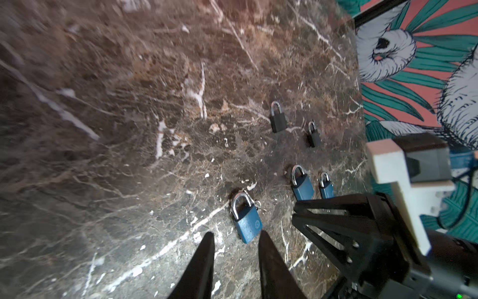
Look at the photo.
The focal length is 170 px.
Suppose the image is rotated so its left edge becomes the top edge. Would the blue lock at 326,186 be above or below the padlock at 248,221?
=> below
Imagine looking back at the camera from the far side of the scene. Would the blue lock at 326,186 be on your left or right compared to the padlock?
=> left
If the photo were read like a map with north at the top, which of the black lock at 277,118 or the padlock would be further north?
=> the black lock
